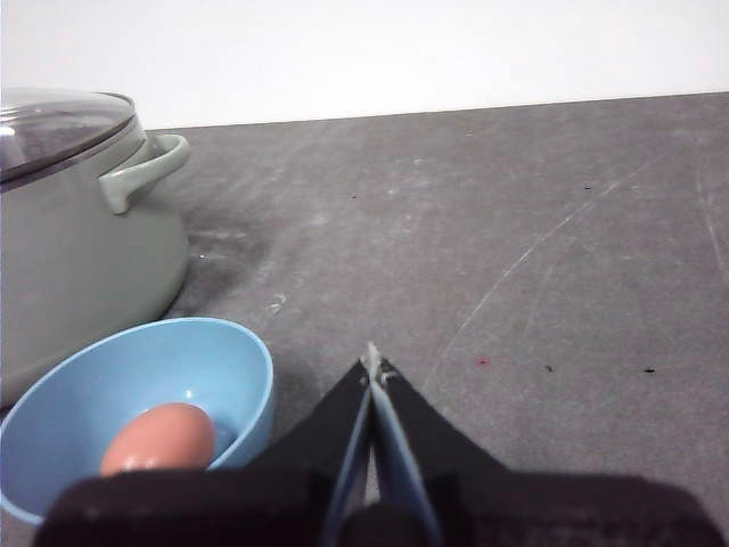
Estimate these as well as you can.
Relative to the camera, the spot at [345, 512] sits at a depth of 9 centimetres.
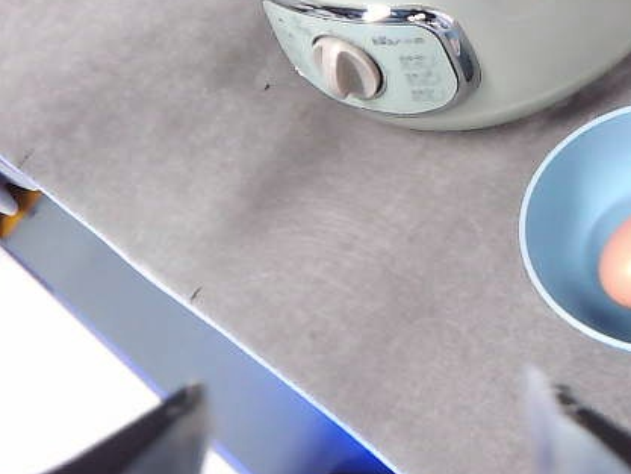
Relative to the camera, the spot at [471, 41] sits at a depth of 31 centimetres.
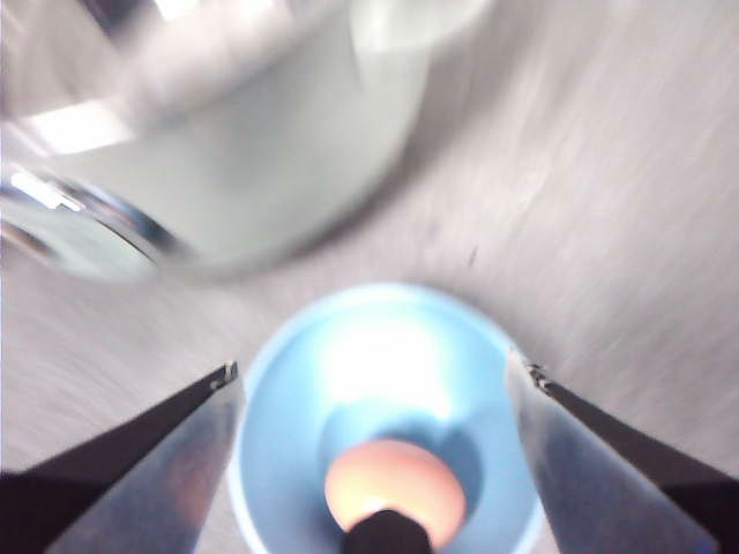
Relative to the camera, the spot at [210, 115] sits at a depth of 16 centimetres.
